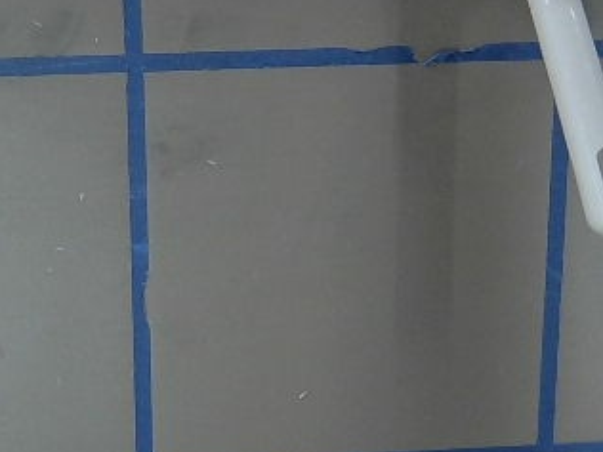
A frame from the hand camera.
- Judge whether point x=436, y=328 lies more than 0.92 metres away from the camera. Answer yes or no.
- No
